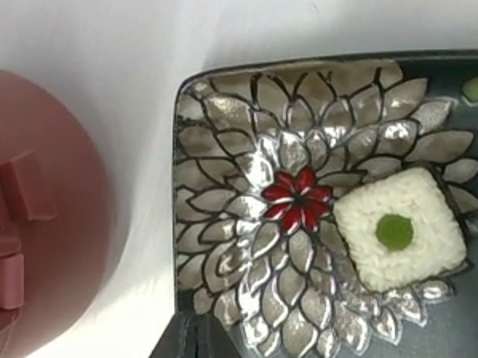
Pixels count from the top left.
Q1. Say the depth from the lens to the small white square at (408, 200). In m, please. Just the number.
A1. 0.229

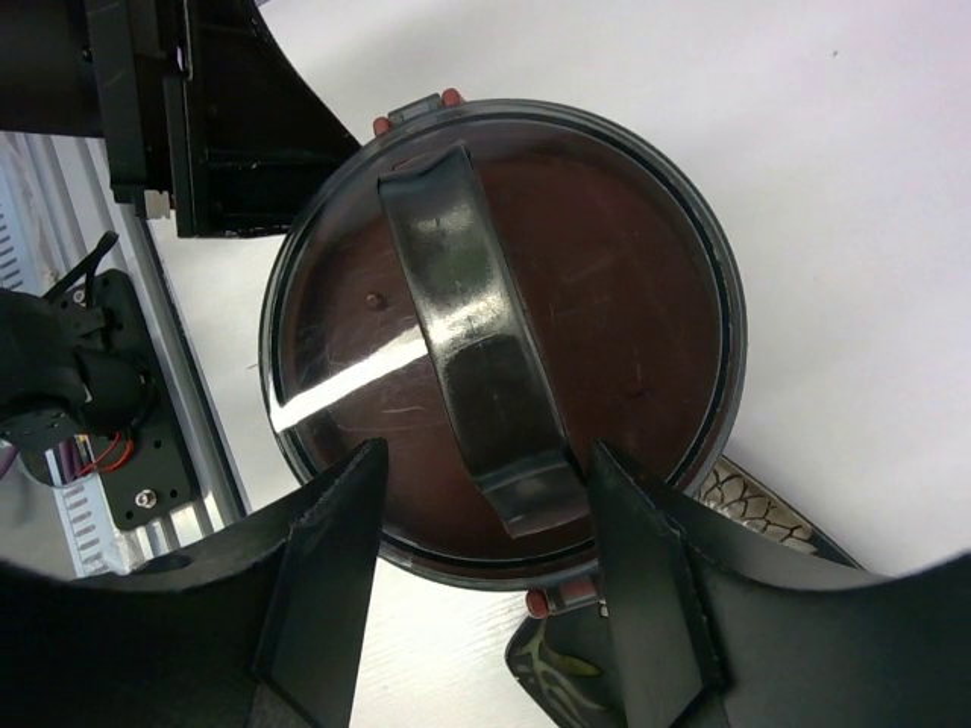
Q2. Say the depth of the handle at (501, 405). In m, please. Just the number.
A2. 0.123

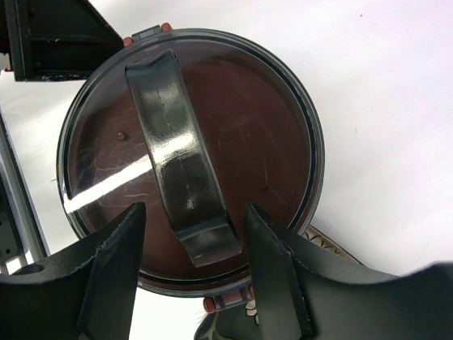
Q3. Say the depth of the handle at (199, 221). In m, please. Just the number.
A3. 0.115

